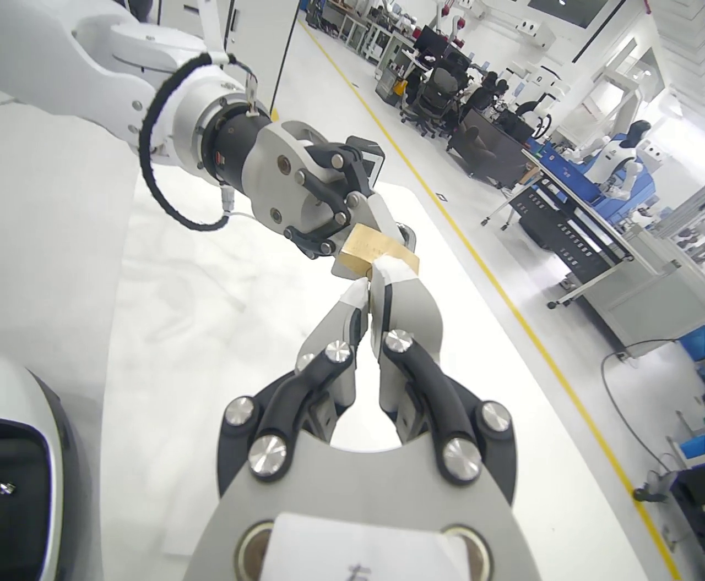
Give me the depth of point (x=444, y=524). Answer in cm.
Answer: It's about 5.0cm away.
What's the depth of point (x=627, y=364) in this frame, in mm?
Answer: Point (x=627, y=364) sits about 2239mm away.
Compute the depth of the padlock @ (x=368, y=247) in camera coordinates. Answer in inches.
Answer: Depth: 6.1in.
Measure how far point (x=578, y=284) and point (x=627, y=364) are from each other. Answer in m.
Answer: About 0.828m, straight-line.
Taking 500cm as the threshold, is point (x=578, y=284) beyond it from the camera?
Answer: No
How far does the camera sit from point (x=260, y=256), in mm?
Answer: 380mm.
